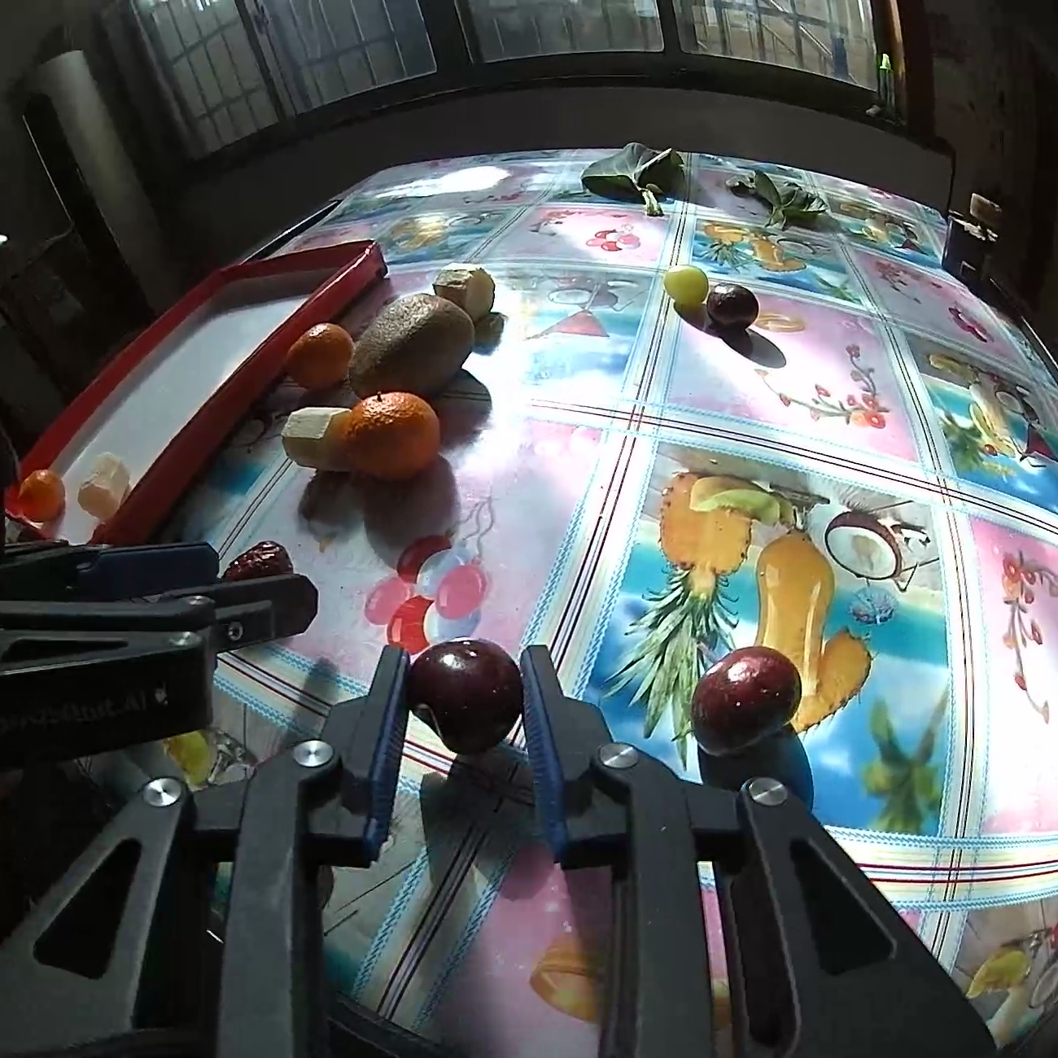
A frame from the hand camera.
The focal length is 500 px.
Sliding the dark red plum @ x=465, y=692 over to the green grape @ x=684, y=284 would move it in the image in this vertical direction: up.
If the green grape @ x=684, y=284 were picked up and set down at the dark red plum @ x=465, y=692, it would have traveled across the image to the left.
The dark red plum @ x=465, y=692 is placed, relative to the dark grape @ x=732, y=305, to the left in this shot.
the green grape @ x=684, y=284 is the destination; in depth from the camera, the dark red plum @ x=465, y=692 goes farther
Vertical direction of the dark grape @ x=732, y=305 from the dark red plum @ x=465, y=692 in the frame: up
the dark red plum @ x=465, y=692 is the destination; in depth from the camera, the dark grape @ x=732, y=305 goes closer
